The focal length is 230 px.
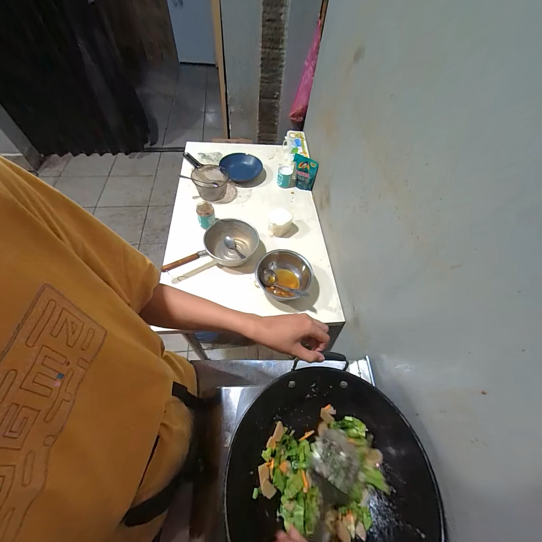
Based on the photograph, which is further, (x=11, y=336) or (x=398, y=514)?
(x=398, y=514)

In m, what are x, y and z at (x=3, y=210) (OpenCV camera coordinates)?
(-0.207, -0.047, 0.181)

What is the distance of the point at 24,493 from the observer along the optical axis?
6.67 inches

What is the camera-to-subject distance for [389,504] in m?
0.369

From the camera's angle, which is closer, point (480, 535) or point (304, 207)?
point (480, 535)

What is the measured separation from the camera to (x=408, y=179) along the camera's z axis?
44.9 cm

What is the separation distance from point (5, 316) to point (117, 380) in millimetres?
130

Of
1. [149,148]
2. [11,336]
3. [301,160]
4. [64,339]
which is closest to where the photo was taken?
[11,336]

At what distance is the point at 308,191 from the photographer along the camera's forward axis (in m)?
1.079

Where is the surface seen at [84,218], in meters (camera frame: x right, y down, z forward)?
(-0.216, -0.061, 0.271)

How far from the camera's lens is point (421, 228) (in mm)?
431

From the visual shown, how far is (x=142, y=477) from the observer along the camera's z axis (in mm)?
299

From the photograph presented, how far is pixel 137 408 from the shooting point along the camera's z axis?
286mm

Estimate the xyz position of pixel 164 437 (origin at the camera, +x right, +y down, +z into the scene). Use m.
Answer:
(-0.152, 0.237, 0.333)

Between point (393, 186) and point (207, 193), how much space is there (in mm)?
726

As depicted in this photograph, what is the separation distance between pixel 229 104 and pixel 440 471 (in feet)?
7.541

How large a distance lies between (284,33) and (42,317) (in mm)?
1877

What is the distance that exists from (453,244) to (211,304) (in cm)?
44.3

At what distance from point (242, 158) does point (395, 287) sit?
0.893 meters

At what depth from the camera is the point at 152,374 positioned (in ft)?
1.003

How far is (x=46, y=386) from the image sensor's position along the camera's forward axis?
0.192 m

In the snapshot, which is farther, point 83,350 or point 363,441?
point 363,441

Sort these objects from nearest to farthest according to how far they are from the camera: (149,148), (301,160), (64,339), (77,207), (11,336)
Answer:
(11,336) → (64,339) → (77,207) → (301,160) → (149,148)
